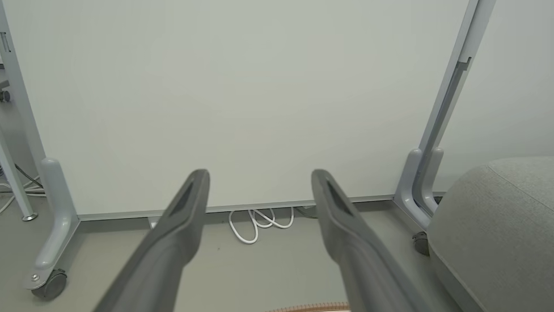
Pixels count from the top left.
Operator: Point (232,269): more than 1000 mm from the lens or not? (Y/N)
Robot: N
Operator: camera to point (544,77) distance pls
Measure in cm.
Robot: 77.4
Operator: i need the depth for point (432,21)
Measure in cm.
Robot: 63.5
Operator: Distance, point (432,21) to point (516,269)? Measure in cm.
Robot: 52.9
